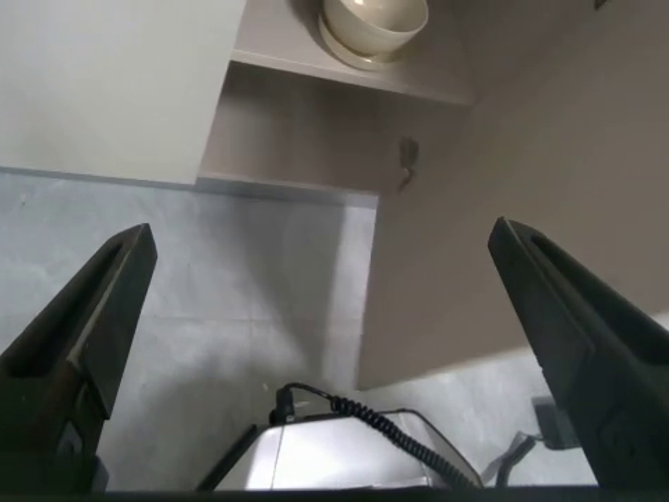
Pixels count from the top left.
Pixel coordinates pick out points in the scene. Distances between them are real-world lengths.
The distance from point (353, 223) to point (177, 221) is 38.4 cm.
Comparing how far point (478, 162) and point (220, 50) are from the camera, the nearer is point (220, 50).
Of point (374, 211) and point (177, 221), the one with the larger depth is point (374, 211).
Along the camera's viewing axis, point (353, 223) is 102.7 cm out.
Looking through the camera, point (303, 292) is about 92.2 cm away.
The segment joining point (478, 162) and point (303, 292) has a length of 41.5 cm.
